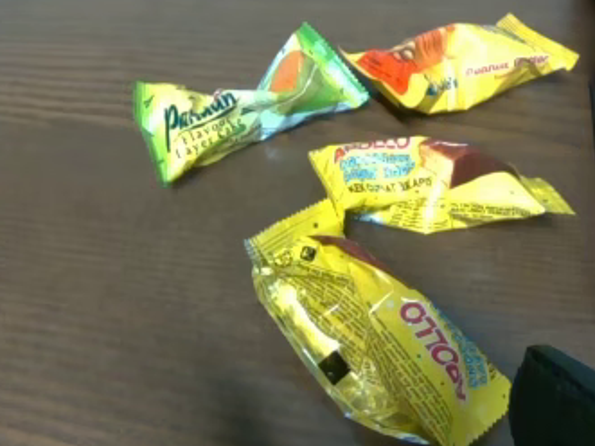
Operator: Should you shift left or right to be lined up with the Apollo packet at (421, 184)?
Robot: right
Operator: Sideways move to line up with the yellow packet at (408, 376), please.
Robot: 5.9 cm right
Operator: Relative to my fingertips, how far to the side is the green packet at (196, 124)?
Robot: 2.1 cm left
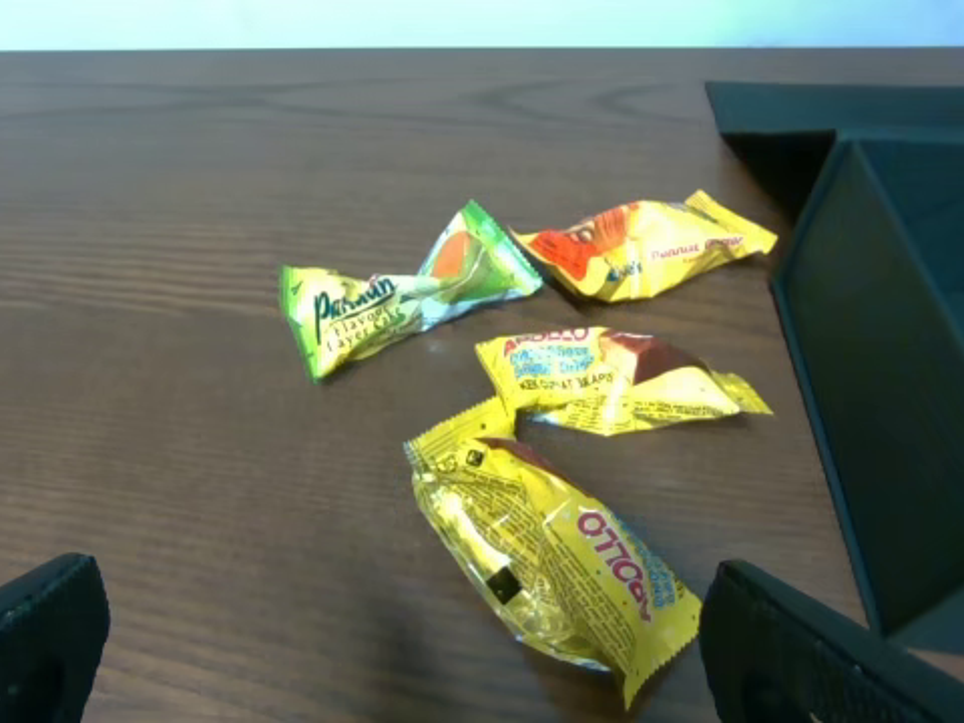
Operator: Should you shift left or right to be lined up with the yellow packet at (587, 595)?
Robot: right
Operator: Sideways move to line up with the green packet at (350, 314), please.
Robot: 2.1 cm left
Operator: Relative to my fingertips, how far to the side is the Apollo packet at (601, 380)?
Robot: 8.3 cm right
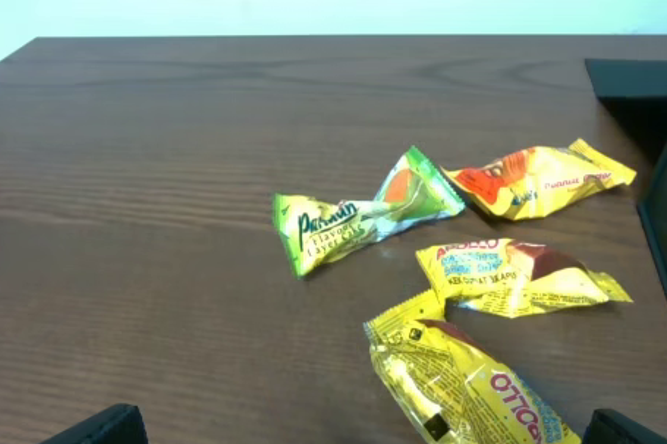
Operator: Should you shift left or right to be lined up with the green packet at (324, 229)?
Robot: left
Operator: Sideways move to line up with the Apollo packet at (507, 277), please.
Robot: 8.3 cm right
Operator: Relative to my fingertips, how far to the side is the yellow packet at (497, 434)?
Robot: 5.9 cm right
